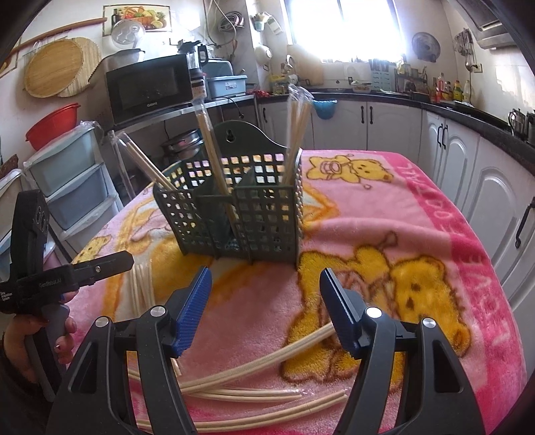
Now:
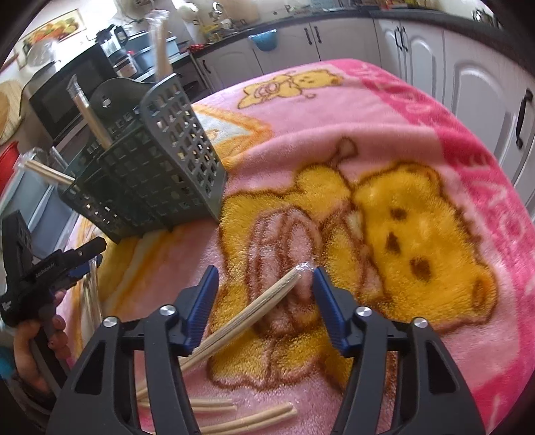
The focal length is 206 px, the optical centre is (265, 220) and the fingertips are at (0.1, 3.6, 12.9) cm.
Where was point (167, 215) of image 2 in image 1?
[257, 250]
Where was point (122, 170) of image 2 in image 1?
[245, 206]
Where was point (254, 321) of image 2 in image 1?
[324, 337]
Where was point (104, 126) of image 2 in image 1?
[220, 156]
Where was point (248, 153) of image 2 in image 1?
[323, 223]
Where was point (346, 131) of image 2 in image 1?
[394, 227]
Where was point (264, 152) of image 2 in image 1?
[336, 227]
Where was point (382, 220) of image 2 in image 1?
[406, 289]
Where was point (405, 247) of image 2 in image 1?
[416, 307]
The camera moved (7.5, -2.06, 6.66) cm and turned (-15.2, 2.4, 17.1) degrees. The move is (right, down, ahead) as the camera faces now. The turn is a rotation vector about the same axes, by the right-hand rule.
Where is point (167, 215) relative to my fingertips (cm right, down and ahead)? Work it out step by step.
Same point in image 1: (257, 250)
Lens distortion: too large to triangulate
Depth ≈ 18.2 cm
Right of the camera ≈ -9.4 cm
Down from the camera ≈ -0.4 cm
Offset = (right, down, depth) − fingertips = (-9.4, -0.4, 18.2) − (0.1, 3.6, 12.9) = (-9.5, -4.0, 5.3) cm
Between the fingers? no
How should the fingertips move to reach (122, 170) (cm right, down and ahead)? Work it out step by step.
Same point in image 1: (245, 206)
Lens distortion: too large to triangulate
Depth ≈ 13.0 cm
Right of the camera ≈ -11.3 cm
Down from the camera ≈ -3.9 cm
Offset = (right, down, depth) − fingertips = (-11.3, -3.9, 13.0) − (0.1, 3.6, 12.9) = (-11.4, -7.5, 0.1) cm
Between the fingers? no
